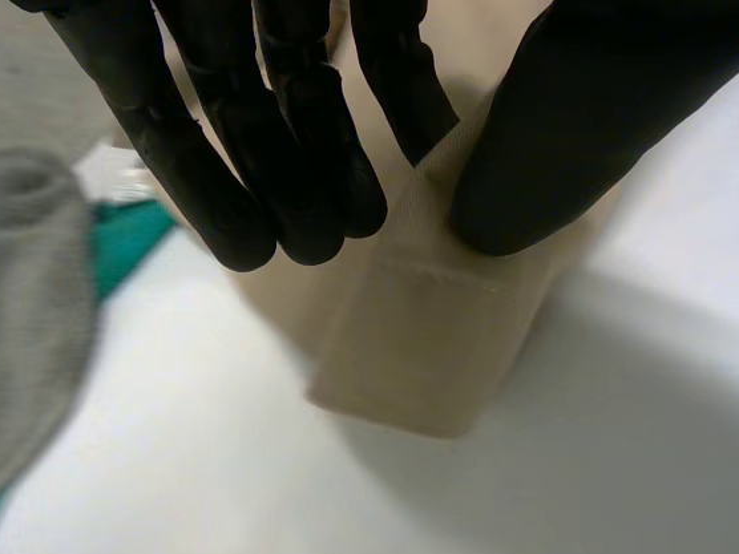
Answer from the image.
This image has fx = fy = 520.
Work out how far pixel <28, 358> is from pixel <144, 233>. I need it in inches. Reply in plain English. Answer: Measured point to point, pixel <28, 358> and pixel <144, 233> are 3.5 inches apart.
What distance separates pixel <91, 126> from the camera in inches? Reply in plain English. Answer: The estimated depth of pixel <91, 126> from the camera is 21.9 inches.
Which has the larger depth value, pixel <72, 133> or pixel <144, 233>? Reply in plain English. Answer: In terms of distance to the camera, between pixel <72, 133> and pixel <144, 233> the larger belongs to pixel <72, 133>.
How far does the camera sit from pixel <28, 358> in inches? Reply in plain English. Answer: Looking through the camera, pixel <28, 358> is about 10.5 inches away.
